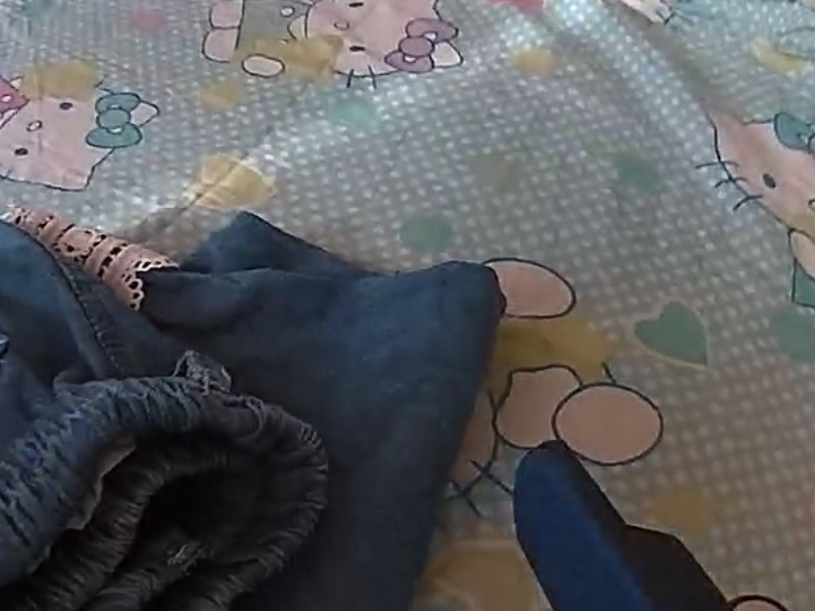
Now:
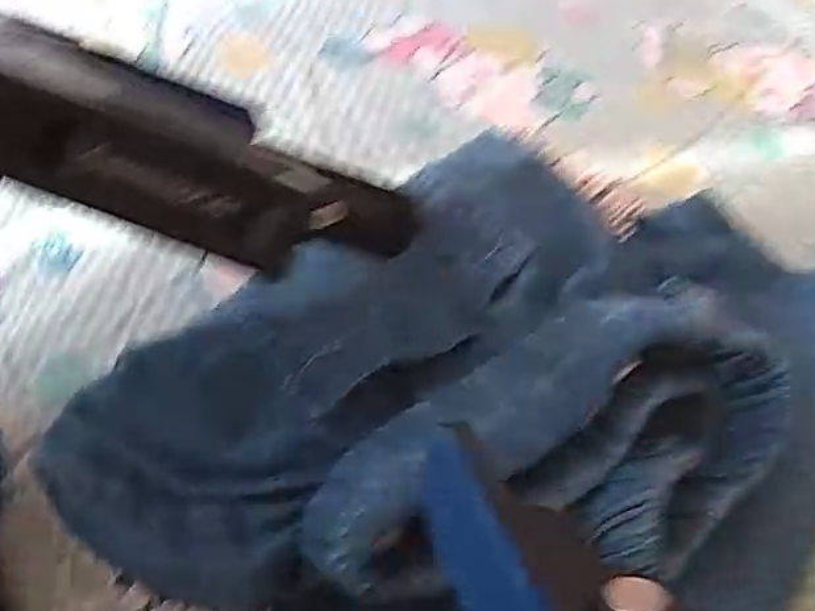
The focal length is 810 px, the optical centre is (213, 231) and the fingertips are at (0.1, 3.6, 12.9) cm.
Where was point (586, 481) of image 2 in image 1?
[81, 594]
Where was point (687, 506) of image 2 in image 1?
out of view
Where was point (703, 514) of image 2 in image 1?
out of view
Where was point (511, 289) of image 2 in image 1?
out of view
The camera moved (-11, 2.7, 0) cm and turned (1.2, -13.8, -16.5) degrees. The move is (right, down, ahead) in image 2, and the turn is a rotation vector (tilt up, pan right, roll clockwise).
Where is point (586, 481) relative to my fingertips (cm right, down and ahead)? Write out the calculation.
Same point in image 1: (81, 594)
Lens distortion: too large to triangulate
Depth ≈ 17.0 cm
Right of the camera ≈ 8.8 cm
Down from the camera ≈ 5.9 cm
From the fingertips = (right, down, depth) - fingertips = (8.8, 5.9, 17.0) - (0.1, 3.6, 12.9) = (8.7, 2.3, 4.1) cm
Between the fingers? no
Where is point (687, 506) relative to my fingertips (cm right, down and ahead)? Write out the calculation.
Same point in image 1: out of view, so can't triangulate
Depth ≈ 16.5 cm
Right of the camera ≈ 11.6 cm
Down from the camera ≈ 6.7 cm
From the fingertips = (right, down, depth) - fingertips = (11.6, 6.7, 16.5) - (0.1, 3.6, 12.9) = (11.5, 3.1, 3.6) cm
Between the fingers? no
